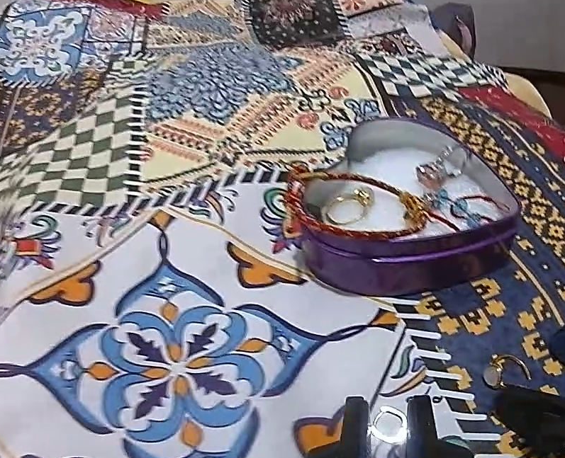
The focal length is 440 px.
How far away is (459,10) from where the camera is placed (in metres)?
1.238

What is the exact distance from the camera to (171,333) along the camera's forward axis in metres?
0.174

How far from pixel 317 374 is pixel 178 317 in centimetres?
6.4

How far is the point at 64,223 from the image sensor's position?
0.211 metres

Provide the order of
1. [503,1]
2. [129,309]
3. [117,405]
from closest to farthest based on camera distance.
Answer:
[117,405], [129,309], [503,1]

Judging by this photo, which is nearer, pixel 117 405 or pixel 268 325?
pixel 117 405

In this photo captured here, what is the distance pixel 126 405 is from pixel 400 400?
4.06 inches

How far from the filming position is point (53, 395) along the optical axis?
13.5 centimetres

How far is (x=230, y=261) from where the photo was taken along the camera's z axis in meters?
0.207

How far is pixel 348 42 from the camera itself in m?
0.623

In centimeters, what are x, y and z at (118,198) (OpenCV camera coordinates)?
(-9.4, -2.0, 23.7)

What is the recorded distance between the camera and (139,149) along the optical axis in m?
0.269

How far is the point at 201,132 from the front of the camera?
0.897 ft

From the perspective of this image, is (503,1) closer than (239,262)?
No

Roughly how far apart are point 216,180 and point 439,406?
0.164 m

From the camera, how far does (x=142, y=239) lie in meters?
0.214

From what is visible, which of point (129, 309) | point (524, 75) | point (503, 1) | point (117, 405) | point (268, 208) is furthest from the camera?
point (524, 75)

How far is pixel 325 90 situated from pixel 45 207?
199mm

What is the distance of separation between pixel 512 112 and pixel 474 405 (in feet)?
0.841

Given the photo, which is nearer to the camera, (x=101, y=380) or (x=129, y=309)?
(x=101, y=380)

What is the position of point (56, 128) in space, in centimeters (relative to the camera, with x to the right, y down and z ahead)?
(-23.0, -10.6, 38.8)

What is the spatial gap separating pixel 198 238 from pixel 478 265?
13.5 cm

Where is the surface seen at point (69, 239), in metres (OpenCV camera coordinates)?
(-0.109, 0.001, 0.203)
